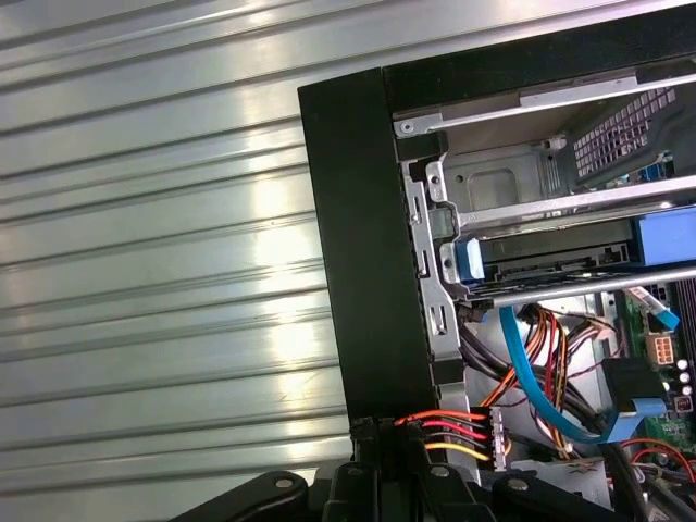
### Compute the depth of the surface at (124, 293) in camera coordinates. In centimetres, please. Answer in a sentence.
Looking through the camera, the surface at (124, 293) is about 37.2 cm away.

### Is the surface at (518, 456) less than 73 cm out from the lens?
Yes

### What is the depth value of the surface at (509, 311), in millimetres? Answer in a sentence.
The camera is separated from the surface at (509, 311) by 234 mm.

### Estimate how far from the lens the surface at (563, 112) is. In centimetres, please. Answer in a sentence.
From where the picture was taken, the surface at (563, 112) is about 27.0 cm away.

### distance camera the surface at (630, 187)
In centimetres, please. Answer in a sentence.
Seen from the camera, the surface at (630, 187) lies at a depth of 18.1 cm.

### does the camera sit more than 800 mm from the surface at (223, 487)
No

